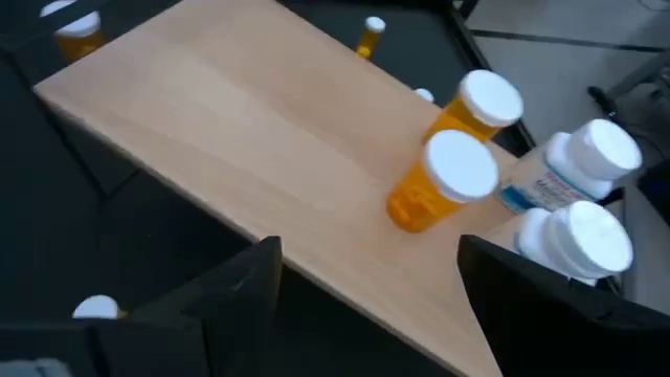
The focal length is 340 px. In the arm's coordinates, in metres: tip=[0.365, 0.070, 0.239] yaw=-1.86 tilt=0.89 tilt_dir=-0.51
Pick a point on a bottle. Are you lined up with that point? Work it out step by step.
Bottle: pixel (568, 172)
Going straight down, the gripper lands at: (278, 333)
Error right in the image: about 0.164 m
Error up in the image: about 0.084 m
Image right, in the arm's axes = (cos(yaw), sin(yaw)) = (cos(-1.86), sin(-1.86)) = (-0.285, -0.958)
Image up, in the arm's axes = (-sin(yaw), cos(yaw)) = (0.958, -0.285)
Move = error right * image right + error up * image up = 0.164 * (-0.285, -0.958) + 0.084 * (0.958, -0.285) = (0.034, -0.181) m
New position = tip + move = (0.365, 0.070) + (0.034, -0.181) = (0.399, -0.111) m
Length of the move = sqrt(0.034^2 + (-0.181)^2) = 0.184 m
Lined up (within 0.02 m)? 0.184 >= 0.02, so no
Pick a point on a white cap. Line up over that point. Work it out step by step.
White cap: pixel (459, 161)
Going straight down, the gripper lands at: (278, 333)
Error right in the image: about 0.072 m
Error up in the image: about 0.071 m
Image right, in the arm's axes = (cos(yaw), sin(yaw)) = (cos(-1.86), sin(-1.86)) = (-0.285, -0.958)
Image up, in the arm's axes = (-sin(yaw), cos(yaw)) = (0.958, -0.285)
Move = error right * image right + error up * image up = 0.072 * (-0.285, -0.958) + 0.071 * (0.958, -0.285) = (0.047, -0.089) m
New position = tip + move = (0.365, 0.070) + (0.047, -0.089) = (0.412, -0.019) m
Length of the move = sqrt(0.047^2 + (-0.089)^2) = 0.101 m
Lined up to begin with (within 0.02 m)? 0.101 >= 0.02, so no
